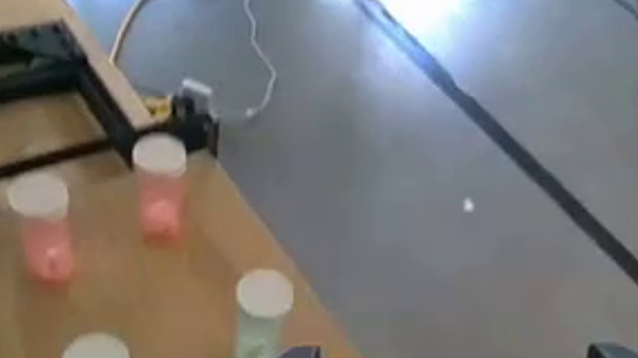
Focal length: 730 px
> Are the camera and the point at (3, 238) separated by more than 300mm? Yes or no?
Yes.
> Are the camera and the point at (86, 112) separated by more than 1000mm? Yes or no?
No.
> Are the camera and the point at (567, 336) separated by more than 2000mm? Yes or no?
No.
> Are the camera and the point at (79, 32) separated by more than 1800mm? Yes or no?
No.
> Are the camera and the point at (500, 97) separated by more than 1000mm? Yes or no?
Yes.
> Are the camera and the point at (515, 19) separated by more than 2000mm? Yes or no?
Yes.
